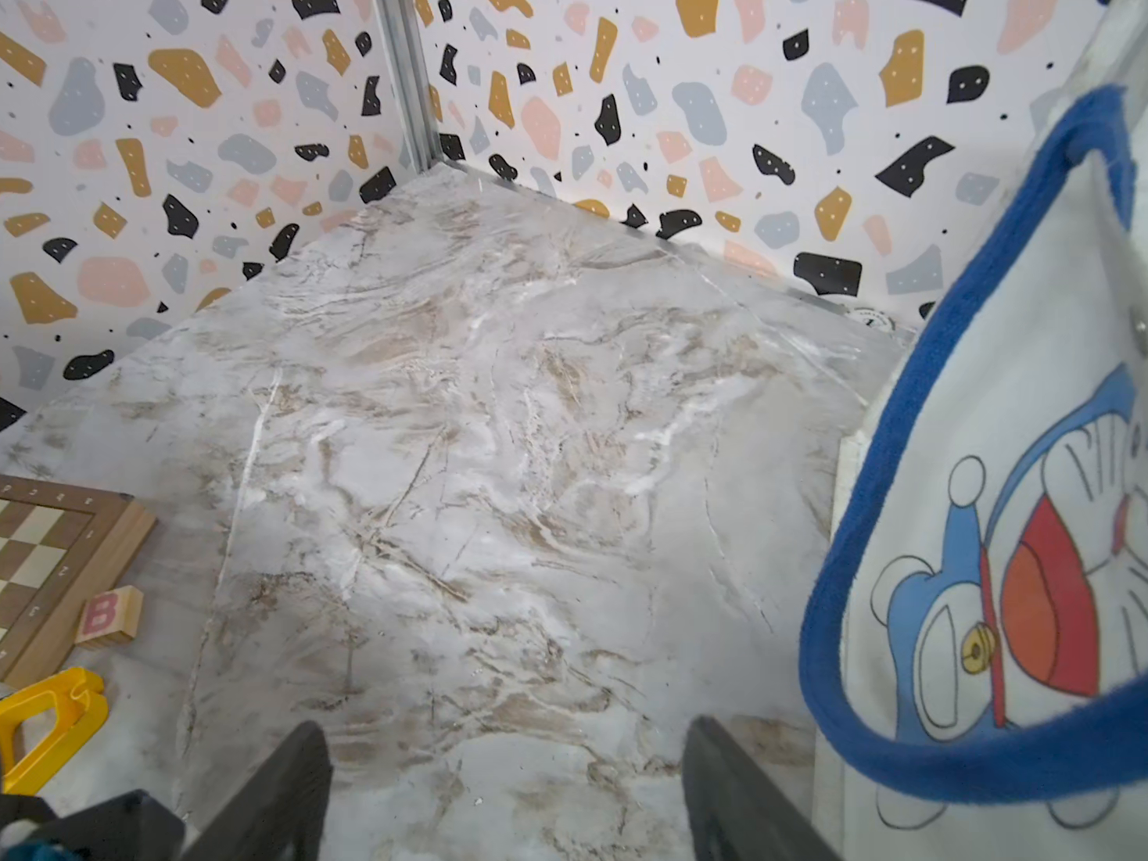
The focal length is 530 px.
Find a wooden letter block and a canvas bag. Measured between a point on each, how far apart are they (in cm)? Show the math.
Wooden letter block: pixel (109, 618), depth ~ 33.3 cm
Canvas bag: pixel (1031, 634), depth ~ 16.8 cm
Difference in the image plane ~ 42.3 cm
Depth difference = 33.3 - 16.8 = 16.5 cm
Straight-line distance = sqrt(difference in the image plane**2 + depth difference**2) = sqrt(42.3**2 + 16.5**2) = 45.4 cm
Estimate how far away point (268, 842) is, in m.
0.072
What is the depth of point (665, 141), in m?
0.503
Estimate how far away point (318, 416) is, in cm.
43.9
